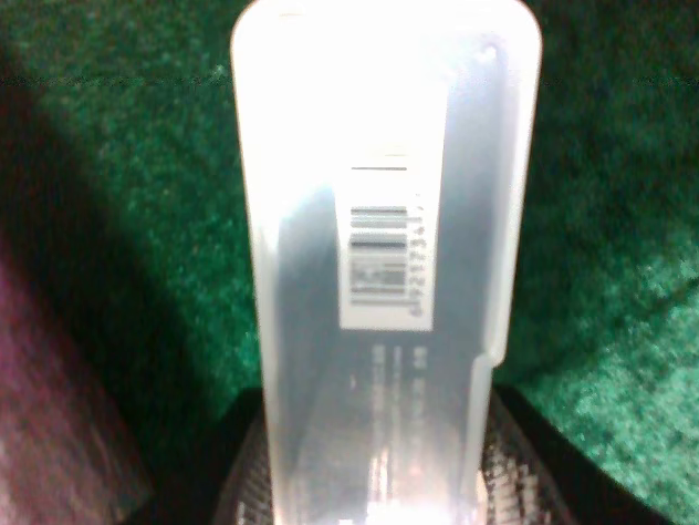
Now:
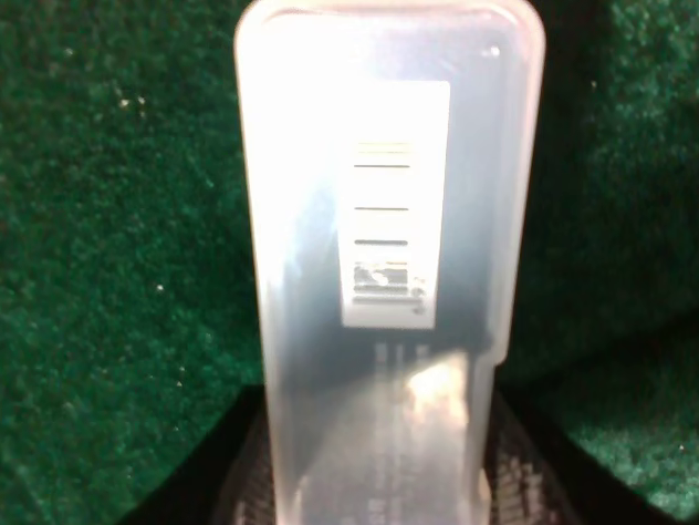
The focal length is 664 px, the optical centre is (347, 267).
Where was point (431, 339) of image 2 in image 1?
moved
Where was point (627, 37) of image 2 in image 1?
out of view
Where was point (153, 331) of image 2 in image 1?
out of view
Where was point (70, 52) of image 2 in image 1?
out of view
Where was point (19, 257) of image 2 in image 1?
out of view
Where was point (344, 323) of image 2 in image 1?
moved
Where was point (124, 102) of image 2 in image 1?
out of view
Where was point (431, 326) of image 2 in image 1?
moved
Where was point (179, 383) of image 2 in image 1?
out of view
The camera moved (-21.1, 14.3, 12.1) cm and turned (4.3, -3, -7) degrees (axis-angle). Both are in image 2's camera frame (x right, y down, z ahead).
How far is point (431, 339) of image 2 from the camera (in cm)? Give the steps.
Match in image 1: it moved, so can't triangulate
Depth ≈ 11.1 cm
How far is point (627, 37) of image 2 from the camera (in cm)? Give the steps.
Match in image 1: out of view, so can't triangulate
Depth ≈ 10.5 cm
